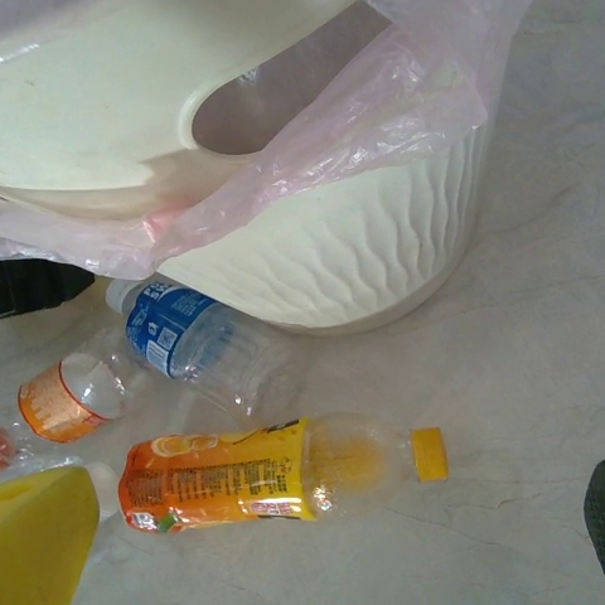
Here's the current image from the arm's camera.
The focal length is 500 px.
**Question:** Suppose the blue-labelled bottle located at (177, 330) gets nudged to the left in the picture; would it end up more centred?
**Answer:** no

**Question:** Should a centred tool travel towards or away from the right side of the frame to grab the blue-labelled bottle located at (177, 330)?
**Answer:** away from

